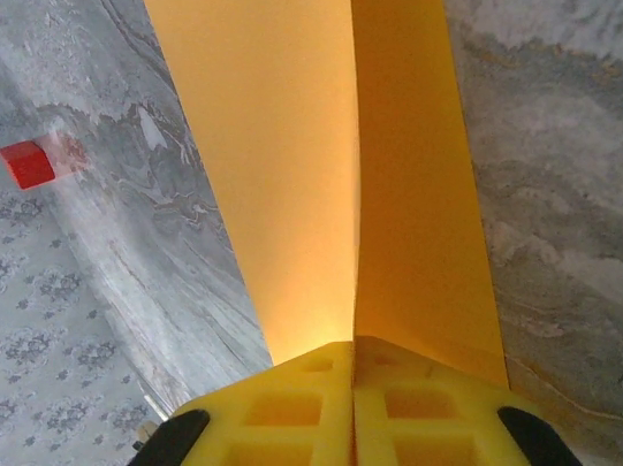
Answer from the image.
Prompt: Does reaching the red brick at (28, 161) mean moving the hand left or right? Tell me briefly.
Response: For alignment with the red brick at (28, 161), the direction of travel is left.

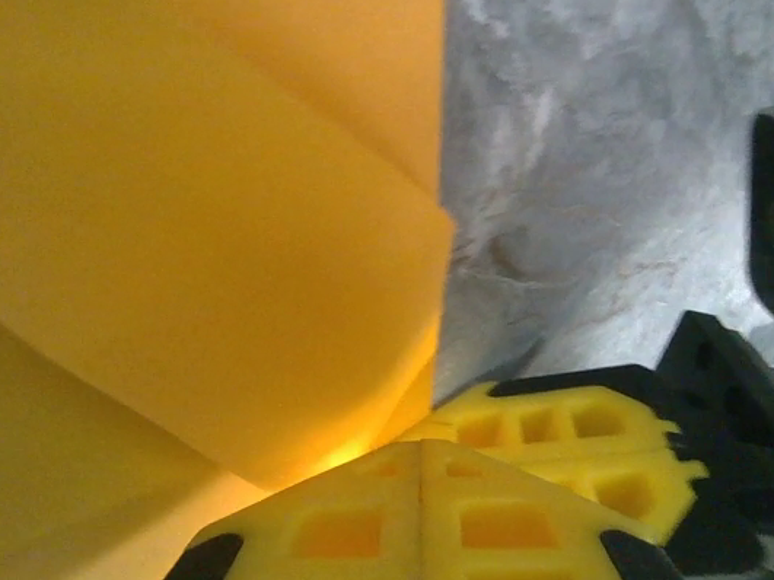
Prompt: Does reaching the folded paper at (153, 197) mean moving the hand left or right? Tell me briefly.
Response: For alignment with the folded paper at (153, 197), the direction of travel is left.

